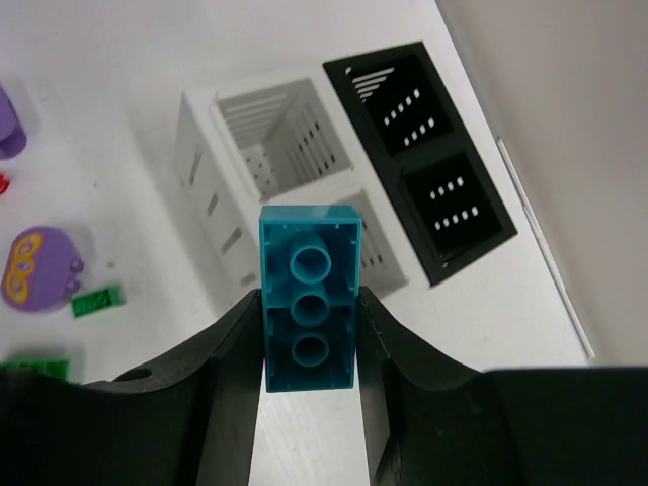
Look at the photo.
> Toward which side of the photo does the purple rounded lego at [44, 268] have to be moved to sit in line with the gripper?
right
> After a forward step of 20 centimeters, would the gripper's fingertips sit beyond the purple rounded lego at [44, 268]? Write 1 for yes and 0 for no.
1
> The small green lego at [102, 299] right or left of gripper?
left
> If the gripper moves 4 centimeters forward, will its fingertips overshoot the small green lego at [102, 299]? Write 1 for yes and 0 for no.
0
